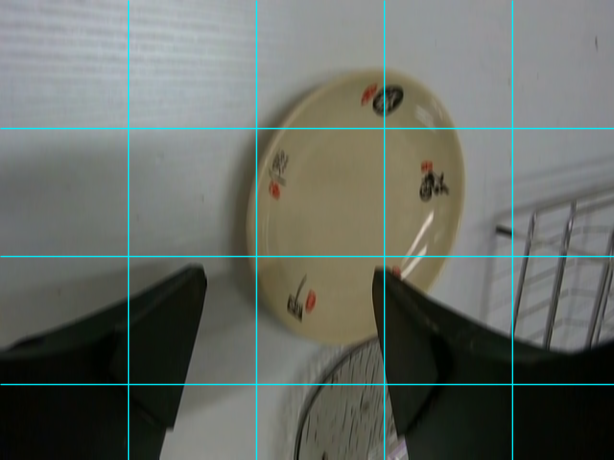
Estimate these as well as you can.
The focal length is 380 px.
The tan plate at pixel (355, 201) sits 8.8 centimetres from the gripper's fingertips.
